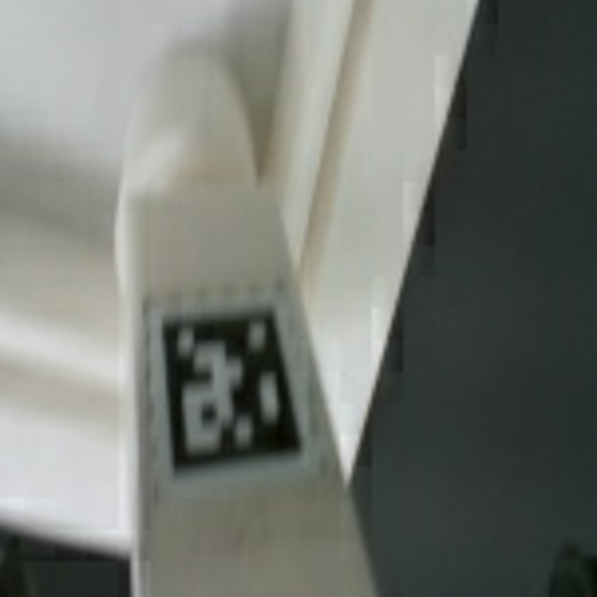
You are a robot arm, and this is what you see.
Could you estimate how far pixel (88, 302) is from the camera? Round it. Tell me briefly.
Around 6 inches.
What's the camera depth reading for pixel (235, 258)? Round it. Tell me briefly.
The depth is 4 inches.
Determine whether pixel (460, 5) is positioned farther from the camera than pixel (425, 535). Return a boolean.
false
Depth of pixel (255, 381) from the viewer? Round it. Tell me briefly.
4 inches from the camera.
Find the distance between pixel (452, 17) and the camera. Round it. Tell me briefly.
5 inches, roughly.
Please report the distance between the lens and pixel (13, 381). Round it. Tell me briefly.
Approximately 6 inches.
